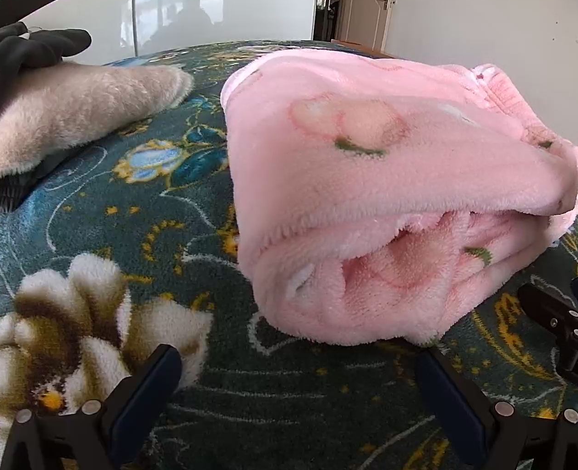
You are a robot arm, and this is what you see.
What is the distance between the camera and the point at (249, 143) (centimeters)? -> I'd estimate 9.5 centimeters.
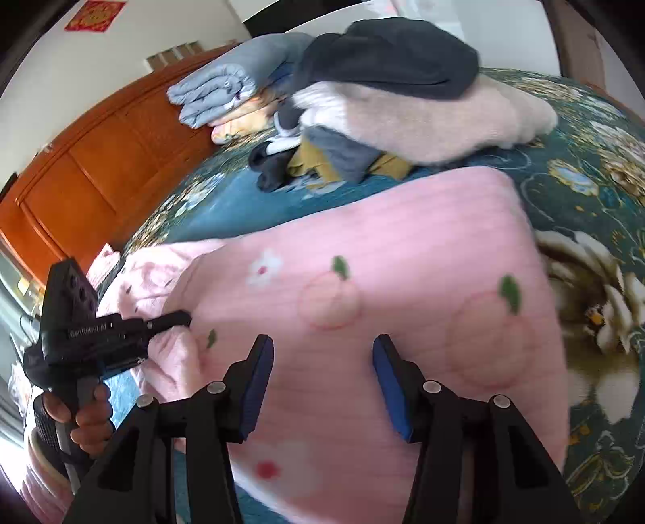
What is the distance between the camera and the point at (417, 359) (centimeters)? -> I'd estimate 10.3 centimeters.
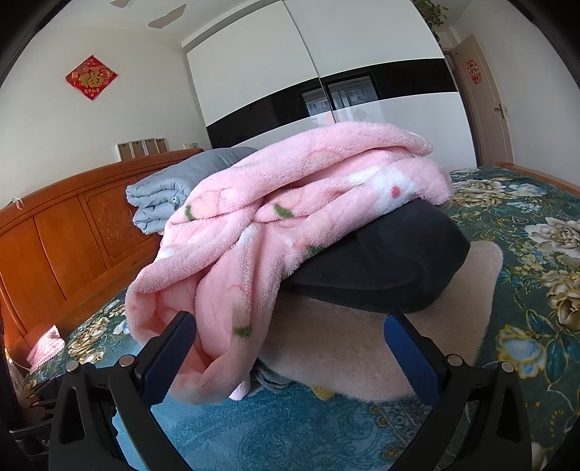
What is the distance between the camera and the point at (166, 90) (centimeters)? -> I'd estimate 128.5 centimeters.
